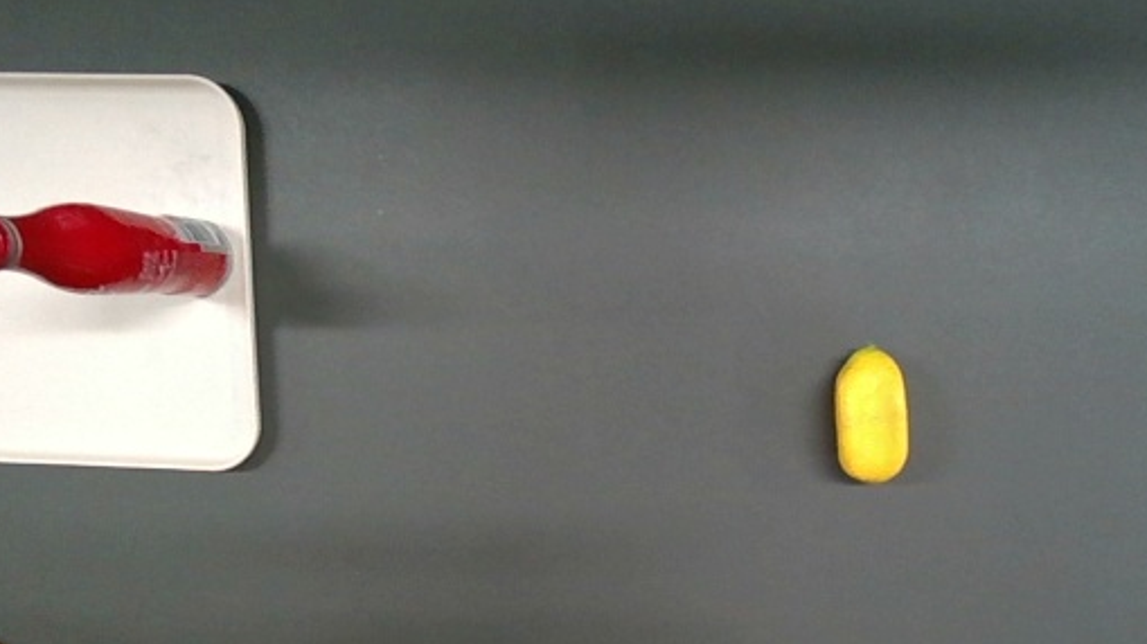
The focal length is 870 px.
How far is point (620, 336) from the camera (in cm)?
58.9
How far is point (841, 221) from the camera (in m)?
0.568
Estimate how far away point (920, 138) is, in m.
0.557
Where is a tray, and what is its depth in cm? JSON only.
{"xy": [55, 377], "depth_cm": 61.5}
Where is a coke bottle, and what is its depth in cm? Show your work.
Pixel: (84, 248)
Edge pixels: (83, 291), (85, 203)
Apparent size = sqrt((85 - 83)**2 + (291 - 203)**2) = 88 px
Actual size ~ 4.8 cm
Distance = focal length * actual size / apparent size = 870 * 4.8 / 88 = 47.5 cm
